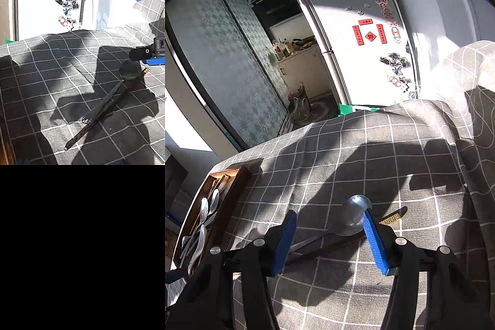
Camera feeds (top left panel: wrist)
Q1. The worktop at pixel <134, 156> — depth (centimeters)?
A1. 19.1

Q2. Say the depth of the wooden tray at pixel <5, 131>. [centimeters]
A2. 16.7

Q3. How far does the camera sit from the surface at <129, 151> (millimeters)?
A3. 197

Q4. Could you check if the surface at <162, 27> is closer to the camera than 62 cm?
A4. Yes.

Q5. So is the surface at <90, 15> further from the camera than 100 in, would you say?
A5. No.

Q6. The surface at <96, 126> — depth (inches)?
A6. 8.7

